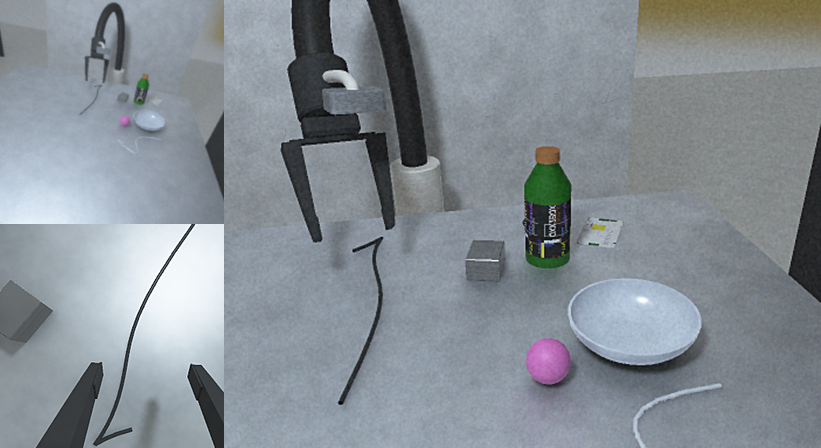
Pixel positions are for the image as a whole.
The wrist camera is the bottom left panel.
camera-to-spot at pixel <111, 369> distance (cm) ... 21
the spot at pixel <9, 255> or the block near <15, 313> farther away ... spot at pixel <9, 255>
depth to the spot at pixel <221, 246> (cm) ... 22
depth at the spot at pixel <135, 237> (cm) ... 24
